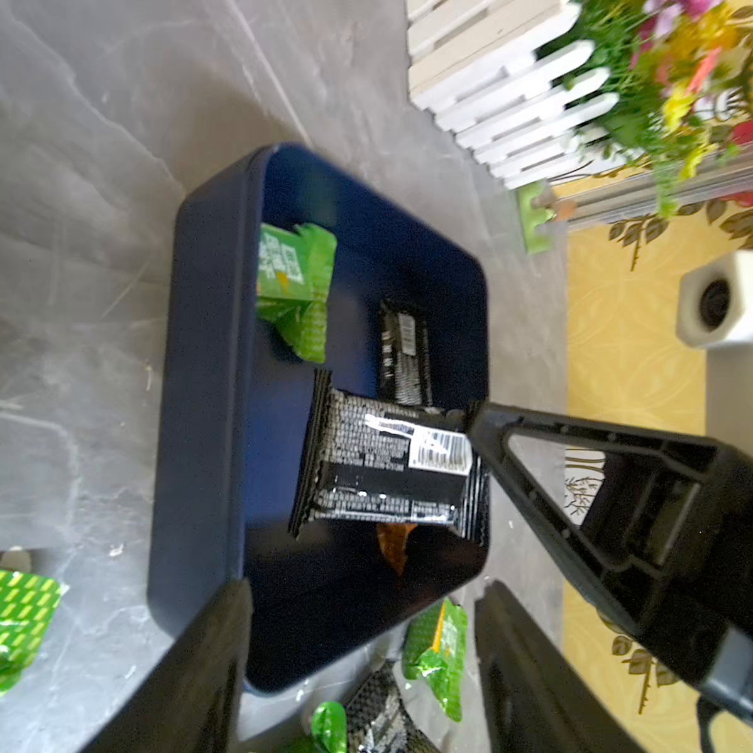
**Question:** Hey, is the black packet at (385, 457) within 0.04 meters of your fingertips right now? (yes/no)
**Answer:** no

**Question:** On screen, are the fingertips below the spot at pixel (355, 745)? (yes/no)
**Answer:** no

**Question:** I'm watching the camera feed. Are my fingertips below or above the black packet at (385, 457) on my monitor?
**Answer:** below

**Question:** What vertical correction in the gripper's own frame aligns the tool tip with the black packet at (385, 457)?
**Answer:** down: 0.024 meters

